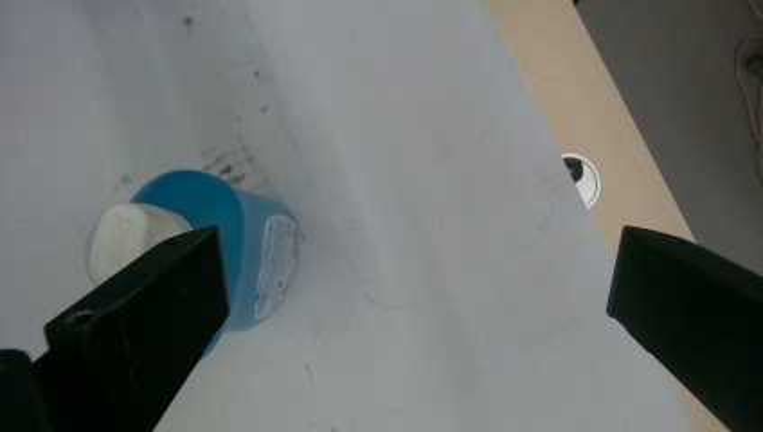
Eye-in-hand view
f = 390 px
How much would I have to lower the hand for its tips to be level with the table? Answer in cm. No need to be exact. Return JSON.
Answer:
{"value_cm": 21}
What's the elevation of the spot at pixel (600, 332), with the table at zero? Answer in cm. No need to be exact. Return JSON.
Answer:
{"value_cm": 0}
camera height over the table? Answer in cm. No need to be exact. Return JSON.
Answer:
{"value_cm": 32}
